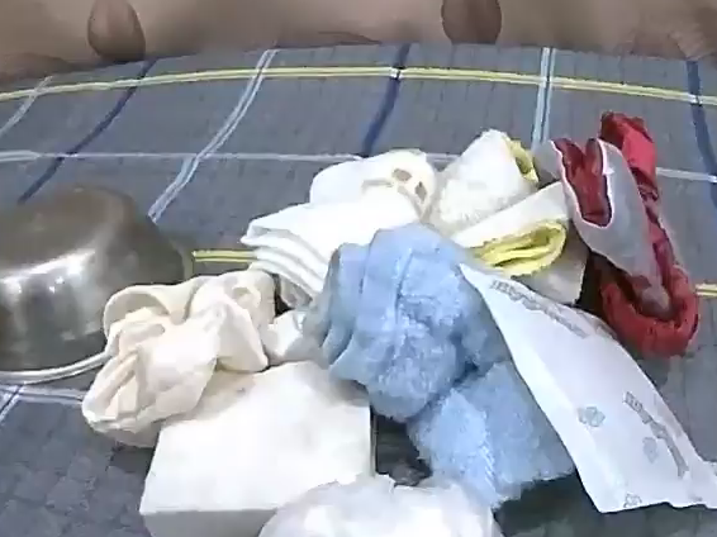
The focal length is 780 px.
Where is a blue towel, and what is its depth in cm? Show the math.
Location: (402, 327)
Edge pixels: (359, 246), (497, 505)
Apparent size = sqrt((497 - 359)**2 + (505 - 246)**2) = 293 px
Actual size ~ 9.0 cm
Distance from the camera = focal length * actual size / apparent size = 780 * 9.0 / 293 = 24.0 cm
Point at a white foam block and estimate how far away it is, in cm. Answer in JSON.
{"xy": [269, 436], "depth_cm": 24.3}
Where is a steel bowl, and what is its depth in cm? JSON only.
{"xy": [43, 265], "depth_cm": 31.5}
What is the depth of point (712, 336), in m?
0.309
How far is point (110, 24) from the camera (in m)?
0.572
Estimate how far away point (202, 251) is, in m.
0.389
